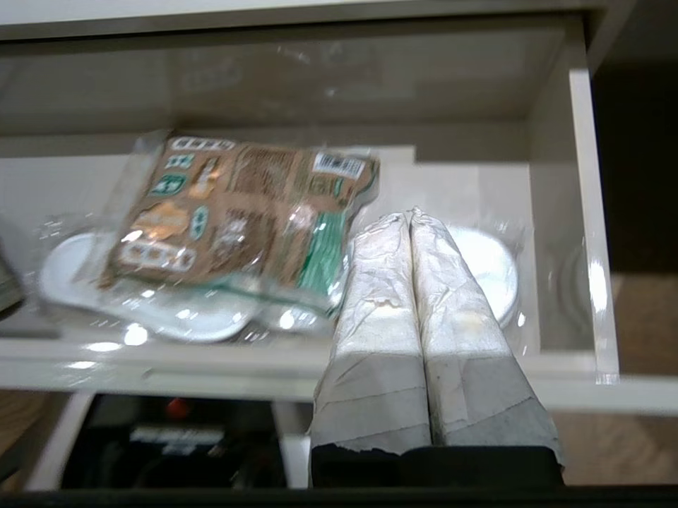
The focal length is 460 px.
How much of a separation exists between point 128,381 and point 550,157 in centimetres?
39.6

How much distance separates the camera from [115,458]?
66.4cm

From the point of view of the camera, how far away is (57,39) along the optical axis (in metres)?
0.433

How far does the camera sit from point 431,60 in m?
0.417

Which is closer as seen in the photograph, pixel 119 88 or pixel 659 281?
pixel 119 88

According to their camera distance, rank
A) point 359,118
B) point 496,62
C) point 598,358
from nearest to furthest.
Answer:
point 598,358, point 496,62, point 359,118

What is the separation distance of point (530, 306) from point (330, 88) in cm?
31.0

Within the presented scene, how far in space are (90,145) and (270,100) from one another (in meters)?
0.269

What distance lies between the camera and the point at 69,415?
0.675 m

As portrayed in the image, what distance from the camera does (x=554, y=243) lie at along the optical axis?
1.369 ft

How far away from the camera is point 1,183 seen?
62.1 centimetres

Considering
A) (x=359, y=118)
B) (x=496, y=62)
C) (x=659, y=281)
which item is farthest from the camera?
(x=659, y=281)

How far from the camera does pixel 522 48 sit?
0.392m

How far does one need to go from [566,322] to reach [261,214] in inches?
12.32

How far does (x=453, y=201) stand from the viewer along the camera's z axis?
513mm

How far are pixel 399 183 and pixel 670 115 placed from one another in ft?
2.428

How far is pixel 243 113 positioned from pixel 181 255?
0.185m

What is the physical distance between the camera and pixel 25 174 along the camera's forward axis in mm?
620

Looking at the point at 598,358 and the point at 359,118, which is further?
the point at 359,118

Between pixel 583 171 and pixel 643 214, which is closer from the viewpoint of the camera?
pixel 583 171

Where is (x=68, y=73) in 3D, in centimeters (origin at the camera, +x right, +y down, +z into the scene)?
(-27.2, -18.3, 48.1)

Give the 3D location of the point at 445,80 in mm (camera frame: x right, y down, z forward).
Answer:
(106, -173, 450)

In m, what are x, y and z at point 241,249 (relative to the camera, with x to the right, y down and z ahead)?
(-0.098, -0.005, 0.475)
